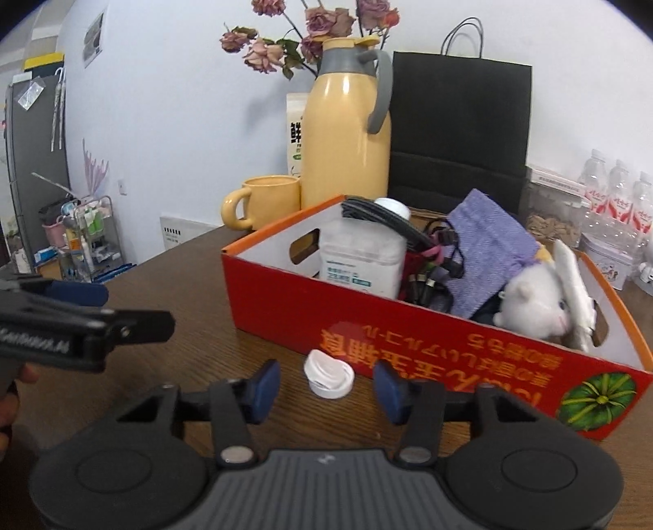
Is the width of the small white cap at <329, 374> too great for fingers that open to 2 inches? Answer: no
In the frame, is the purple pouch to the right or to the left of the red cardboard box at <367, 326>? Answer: right
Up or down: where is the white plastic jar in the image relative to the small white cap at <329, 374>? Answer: up
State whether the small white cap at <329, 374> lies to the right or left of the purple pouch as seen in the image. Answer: left
